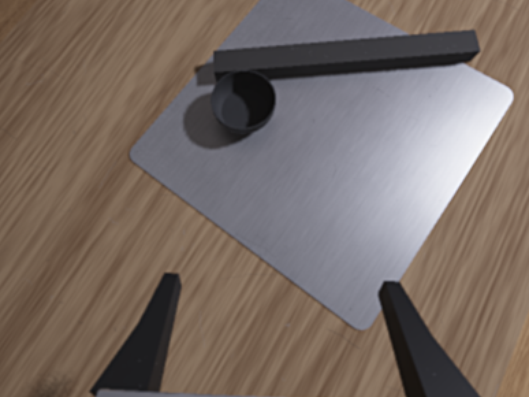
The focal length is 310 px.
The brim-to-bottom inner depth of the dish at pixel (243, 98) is 22 mm.
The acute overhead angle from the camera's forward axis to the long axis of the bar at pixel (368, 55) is 84 degrees.
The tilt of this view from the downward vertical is 14 degrees.
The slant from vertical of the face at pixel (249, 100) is 90 degrees.
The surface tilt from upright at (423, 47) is 90 degrees.
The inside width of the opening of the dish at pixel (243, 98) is 61 mm.
